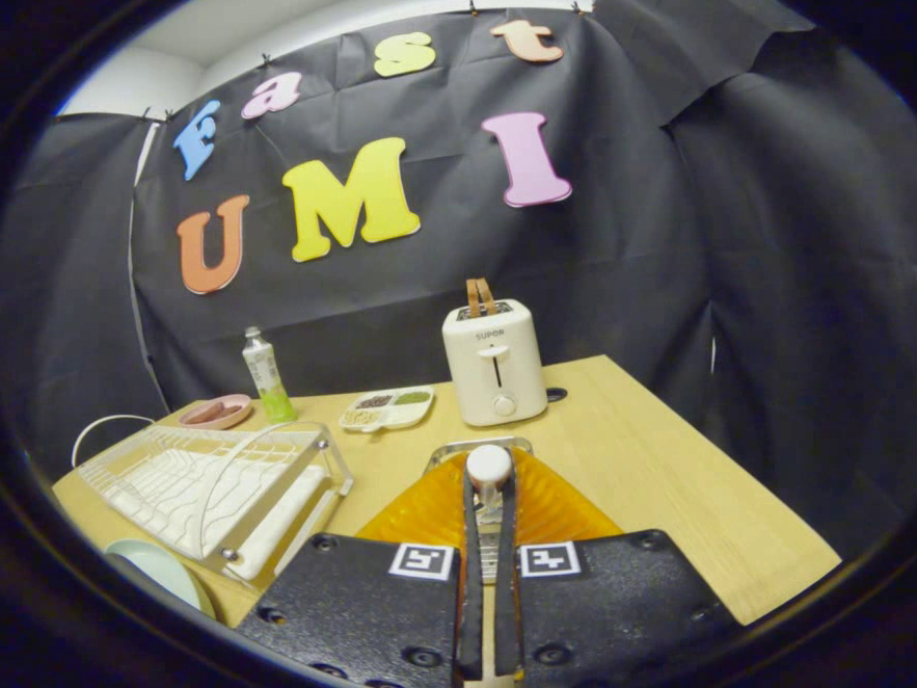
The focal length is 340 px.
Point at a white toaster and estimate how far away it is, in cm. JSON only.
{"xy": [492, 351], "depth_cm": 40.7}
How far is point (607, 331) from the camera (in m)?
0.75
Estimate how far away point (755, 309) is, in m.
0.55
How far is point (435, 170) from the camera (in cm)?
68.5
